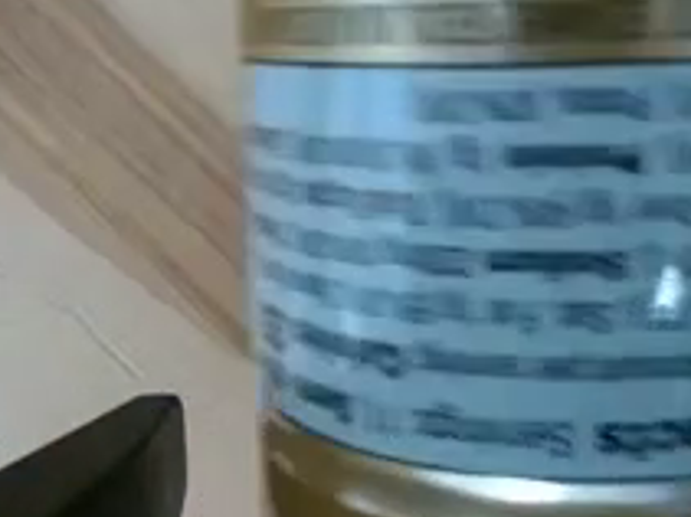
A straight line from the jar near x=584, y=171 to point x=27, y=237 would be 9.0 cm long.
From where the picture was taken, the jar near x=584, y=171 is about 7.3 cm away.
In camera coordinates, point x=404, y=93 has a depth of 7.5 cm.
